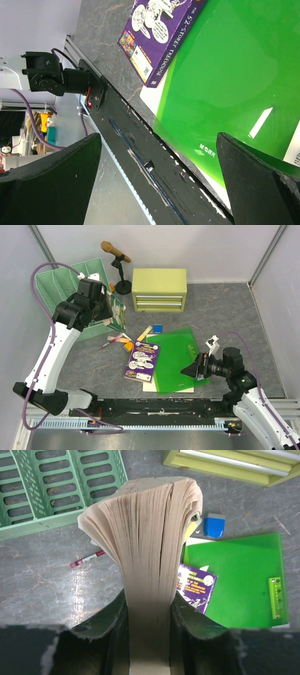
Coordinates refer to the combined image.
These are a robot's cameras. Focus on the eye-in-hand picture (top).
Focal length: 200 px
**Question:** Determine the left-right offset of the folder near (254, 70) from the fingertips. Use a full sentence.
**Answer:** In the left-right direction, the folder near (254, 70) is displaced from the claw by 9.2 centimeters right.

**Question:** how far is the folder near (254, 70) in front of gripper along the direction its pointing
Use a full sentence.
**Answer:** Along where the gripper points, the separation between its tips and the folder near (254, 70) is 7.3 centimeters.

